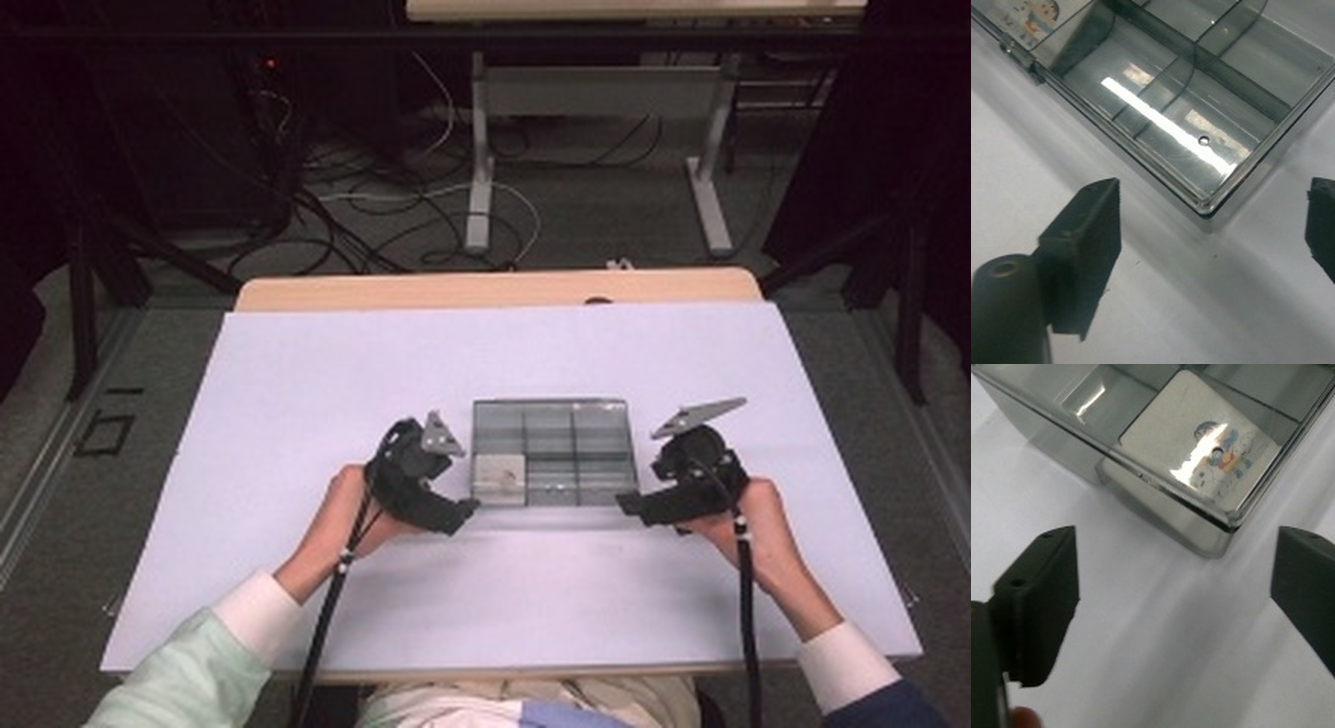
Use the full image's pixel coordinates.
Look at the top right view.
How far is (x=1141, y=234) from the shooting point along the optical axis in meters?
0.151

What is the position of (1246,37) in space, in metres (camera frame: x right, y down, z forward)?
(0.051, -0.080, 0.176)

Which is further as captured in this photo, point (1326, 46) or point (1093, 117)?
point (1326, 46)

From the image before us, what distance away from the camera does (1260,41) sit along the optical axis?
17.4 centimetres

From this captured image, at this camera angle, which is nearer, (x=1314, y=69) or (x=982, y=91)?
(x=1314, y=69)

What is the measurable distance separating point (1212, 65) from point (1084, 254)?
0.391 feet

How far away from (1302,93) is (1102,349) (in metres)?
0.150

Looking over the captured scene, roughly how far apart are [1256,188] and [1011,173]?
121 millimetres

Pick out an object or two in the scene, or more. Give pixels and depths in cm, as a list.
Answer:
- dark inner dividers (1191, 58): 16.3 cm
- small latch (1020, 58): 14.0 cm

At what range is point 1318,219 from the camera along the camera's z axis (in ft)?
0.291

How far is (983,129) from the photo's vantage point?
18.6cm

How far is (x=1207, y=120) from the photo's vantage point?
0.164 m

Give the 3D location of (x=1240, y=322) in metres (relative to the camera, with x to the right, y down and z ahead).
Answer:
(0.036, 0.057, 0.131)

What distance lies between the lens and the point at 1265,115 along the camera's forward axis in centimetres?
15.8

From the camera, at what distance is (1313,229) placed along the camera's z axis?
9.2 centimetres

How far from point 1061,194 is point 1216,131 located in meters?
0.081

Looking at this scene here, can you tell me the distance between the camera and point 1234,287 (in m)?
0.136

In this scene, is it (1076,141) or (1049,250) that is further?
(1076,141)
